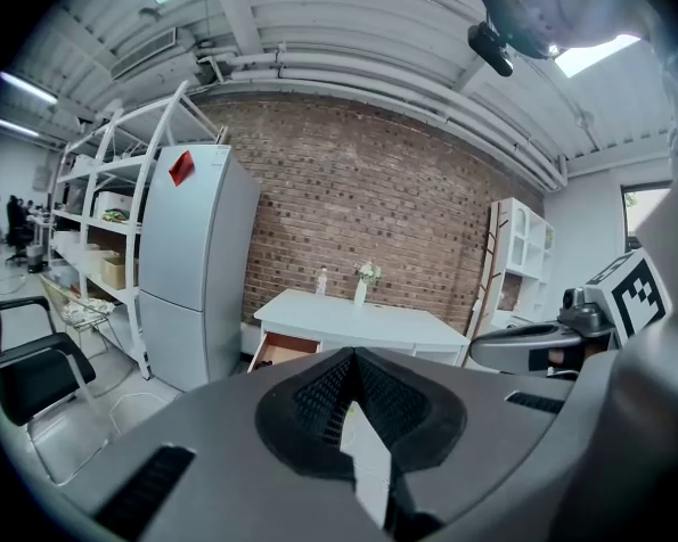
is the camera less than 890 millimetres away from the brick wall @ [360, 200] No
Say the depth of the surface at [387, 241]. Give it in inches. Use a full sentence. The surface at [387, 241] is at a depth of 53.3 inches.
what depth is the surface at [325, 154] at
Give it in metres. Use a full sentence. The surface at [325, 154] lies at roughly 1.247 metres from the camera.
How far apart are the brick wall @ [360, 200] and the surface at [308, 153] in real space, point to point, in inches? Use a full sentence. The segment joining the brick wall @ [360, 200] and the surface at [308, 153] has a length of 23.4 inches.
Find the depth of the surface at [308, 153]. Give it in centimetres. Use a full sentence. Seen from the camera, the surface at [308, 153] lies at a depth of 123.8 centimetres.
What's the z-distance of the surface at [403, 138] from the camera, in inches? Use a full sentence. Seen from the camera, the surface at [403, 138] lies at a depth of 49.6 inches.
